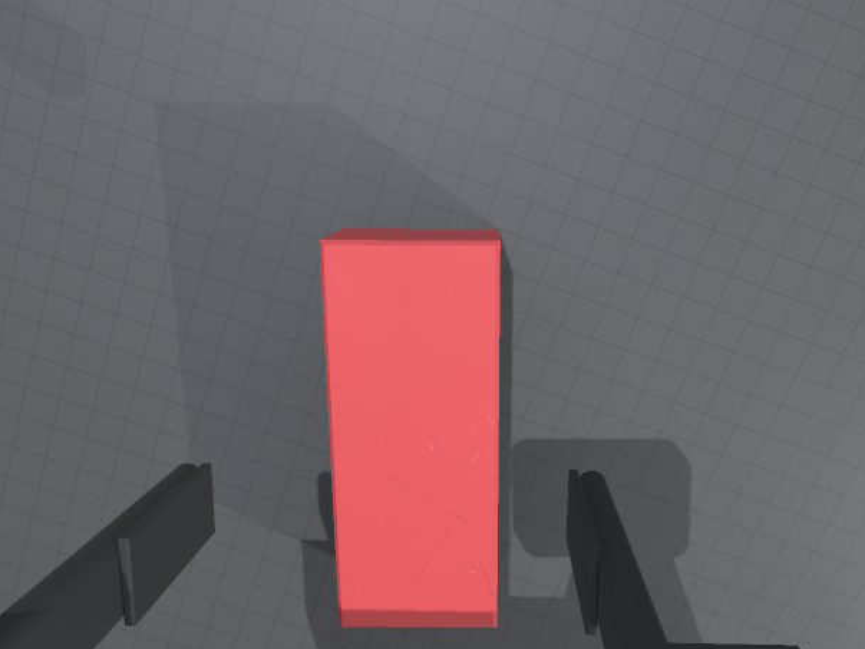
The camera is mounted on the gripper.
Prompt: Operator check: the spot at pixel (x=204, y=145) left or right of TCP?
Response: Left.

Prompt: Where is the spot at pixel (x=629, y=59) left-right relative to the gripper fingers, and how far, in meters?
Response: 0.05 meters right.

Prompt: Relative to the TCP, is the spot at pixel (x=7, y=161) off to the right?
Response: No.

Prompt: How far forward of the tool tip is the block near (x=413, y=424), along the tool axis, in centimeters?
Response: 4 centimeters.

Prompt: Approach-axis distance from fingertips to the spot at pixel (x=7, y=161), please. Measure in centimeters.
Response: 7 centimeters.

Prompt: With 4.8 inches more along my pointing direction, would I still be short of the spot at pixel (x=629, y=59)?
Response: No.

